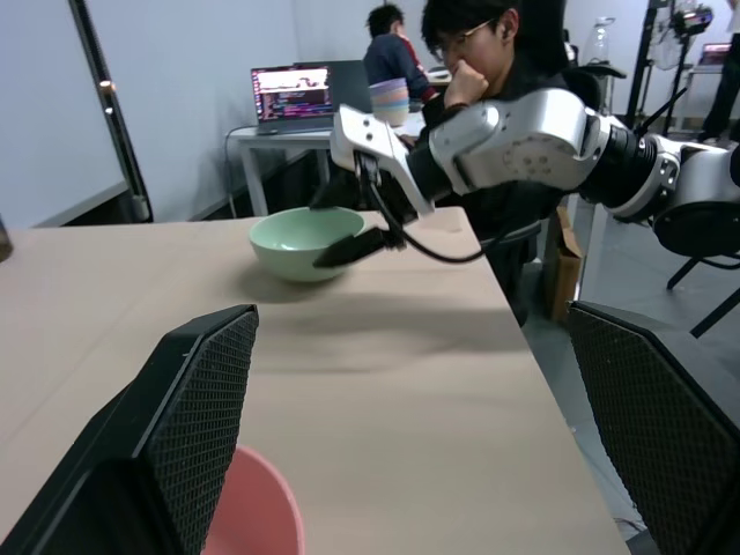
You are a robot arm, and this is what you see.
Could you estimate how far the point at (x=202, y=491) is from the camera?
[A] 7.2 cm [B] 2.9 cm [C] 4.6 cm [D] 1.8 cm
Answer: A
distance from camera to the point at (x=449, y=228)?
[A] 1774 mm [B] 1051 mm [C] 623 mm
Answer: C
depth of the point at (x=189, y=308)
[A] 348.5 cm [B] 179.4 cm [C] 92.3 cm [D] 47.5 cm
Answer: D
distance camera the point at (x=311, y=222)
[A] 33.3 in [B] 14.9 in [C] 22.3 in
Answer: C
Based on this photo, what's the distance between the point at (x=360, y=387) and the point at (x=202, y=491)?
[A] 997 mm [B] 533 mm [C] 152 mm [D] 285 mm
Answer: D
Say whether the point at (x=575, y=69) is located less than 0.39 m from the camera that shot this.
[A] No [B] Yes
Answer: A
